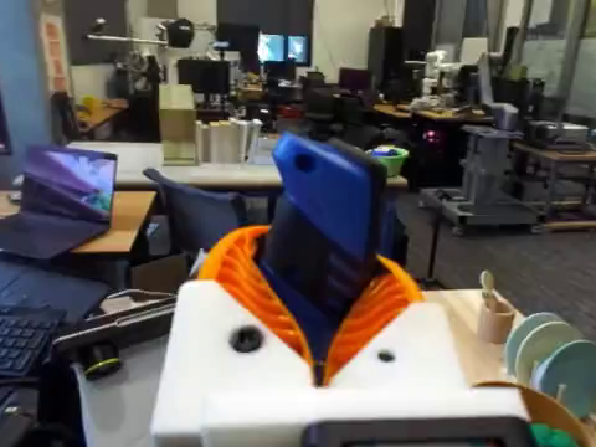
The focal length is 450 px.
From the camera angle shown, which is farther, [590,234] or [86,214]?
[590,234]

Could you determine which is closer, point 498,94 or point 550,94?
point 498,94

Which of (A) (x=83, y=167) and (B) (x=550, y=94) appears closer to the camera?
(A) (x=83, y=167)

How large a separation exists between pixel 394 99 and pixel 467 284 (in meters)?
3.121

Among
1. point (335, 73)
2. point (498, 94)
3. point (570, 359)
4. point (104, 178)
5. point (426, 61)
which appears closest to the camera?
point (570, 359)

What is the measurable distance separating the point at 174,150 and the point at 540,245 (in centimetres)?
318.5

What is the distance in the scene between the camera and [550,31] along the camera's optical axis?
540.0cm

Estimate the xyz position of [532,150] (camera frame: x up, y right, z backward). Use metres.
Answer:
(0.649, 2.088, -3.974)

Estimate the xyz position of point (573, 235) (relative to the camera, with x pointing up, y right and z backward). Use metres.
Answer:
(-0.109, 2.531, -4.097)

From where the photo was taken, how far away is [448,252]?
3.586m

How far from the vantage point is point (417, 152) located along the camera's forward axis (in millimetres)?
4749

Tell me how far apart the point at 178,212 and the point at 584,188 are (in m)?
4.694

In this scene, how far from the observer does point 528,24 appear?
17.792 ft

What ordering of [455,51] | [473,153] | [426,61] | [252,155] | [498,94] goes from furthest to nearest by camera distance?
[455,51] > [426,61] > [498,94] > [473,153] > [252,155]

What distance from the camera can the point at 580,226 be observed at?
424.0 centimetres

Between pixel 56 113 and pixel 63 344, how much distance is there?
312.7cm

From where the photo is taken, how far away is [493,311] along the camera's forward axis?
803 mm

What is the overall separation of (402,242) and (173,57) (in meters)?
3.604

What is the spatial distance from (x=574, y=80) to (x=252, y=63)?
3.897 metres

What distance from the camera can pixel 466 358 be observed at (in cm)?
76.4

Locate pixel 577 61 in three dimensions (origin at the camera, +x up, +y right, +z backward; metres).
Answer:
(1.953, 3.367, -5.315)

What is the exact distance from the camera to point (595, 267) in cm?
344.0

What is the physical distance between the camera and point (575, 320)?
8.791ft
